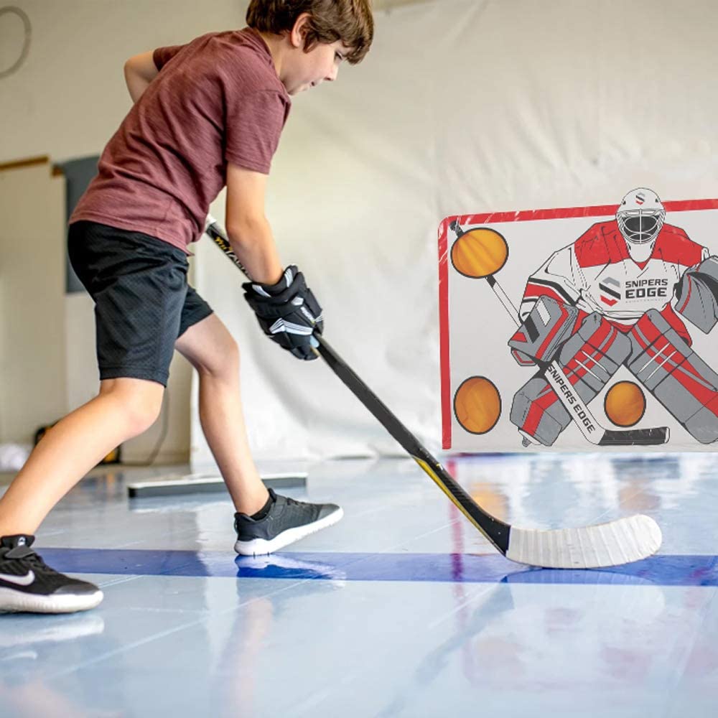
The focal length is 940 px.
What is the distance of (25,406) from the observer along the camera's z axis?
5188mm

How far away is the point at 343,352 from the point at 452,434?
2.38m

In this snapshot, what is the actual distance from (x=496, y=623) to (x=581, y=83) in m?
3.24

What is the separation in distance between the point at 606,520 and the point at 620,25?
8.61 feet

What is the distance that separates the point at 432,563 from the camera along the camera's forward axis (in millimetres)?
1477

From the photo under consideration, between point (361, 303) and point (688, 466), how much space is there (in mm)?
1707

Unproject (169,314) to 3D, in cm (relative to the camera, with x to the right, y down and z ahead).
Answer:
(-28, -7, 139)

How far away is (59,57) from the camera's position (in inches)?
202

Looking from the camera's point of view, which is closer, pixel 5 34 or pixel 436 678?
pixel 436 678

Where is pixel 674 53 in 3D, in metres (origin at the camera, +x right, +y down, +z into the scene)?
(1.25, -1.21, 3.71)

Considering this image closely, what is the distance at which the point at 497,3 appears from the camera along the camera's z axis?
4.02m

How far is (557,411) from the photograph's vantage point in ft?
6.02

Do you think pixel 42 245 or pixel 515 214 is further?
pixel 42 245

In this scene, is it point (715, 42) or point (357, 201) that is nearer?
point (715, 42)

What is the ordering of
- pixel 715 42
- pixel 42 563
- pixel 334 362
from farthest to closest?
pixel 715 42 → pixel 334 362 → pixel 42 563

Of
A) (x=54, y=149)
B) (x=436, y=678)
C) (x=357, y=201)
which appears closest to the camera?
(x=436, y=678)

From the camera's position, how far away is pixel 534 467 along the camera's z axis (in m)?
3.26

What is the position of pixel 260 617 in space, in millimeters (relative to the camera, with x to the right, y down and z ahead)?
(-120, 315, 1145)

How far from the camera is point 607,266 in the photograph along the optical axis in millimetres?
1833

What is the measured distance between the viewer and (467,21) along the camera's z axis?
407 centimetres

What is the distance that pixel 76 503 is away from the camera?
2676 mm

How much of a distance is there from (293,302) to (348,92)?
9.81 feet

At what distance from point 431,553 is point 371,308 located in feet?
8.92
